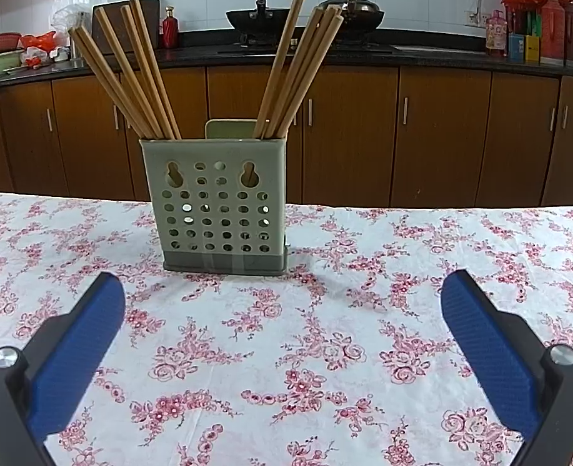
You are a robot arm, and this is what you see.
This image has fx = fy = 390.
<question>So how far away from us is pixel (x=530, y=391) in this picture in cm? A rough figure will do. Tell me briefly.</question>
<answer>Pixel (x=530, y=391) has a depth from the camera of 7 cm.</answer>
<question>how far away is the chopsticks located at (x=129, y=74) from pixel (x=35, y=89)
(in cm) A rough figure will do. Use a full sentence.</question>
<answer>The distance of pixel (x=35, y=89) from the chopsticks located at (x=129, y=74) is about 161 cm.</answer>
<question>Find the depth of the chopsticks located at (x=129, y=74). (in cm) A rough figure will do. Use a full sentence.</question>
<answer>The distance from the camera to the chopsticks located at (x=129, y=74) comes out to 28 cm.</answer>
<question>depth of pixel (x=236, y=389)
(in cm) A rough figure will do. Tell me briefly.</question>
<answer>The depth at pixel (x=236, y=389) is 26 cm.</answer>
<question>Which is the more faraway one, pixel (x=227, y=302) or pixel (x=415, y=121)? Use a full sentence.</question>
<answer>Between pixel (x=227, y=302) and pixel (x=415, y=121), the object deeper in the scene is pixel (x=415, y=121).</answer>
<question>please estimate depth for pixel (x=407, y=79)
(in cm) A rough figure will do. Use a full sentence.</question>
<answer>The distance from the camera to pixel (x=407, y=79) comes out to 135 cm.</answer>
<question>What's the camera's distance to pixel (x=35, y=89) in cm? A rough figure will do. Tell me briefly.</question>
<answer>The depth of pixel (x=35, y=89) is 140 cm.</answer>
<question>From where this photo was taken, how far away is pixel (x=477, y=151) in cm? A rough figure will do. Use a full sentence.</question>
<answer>The estimated depth of pixel (x=477, y=151) from the camera is 148 cm.</answer>
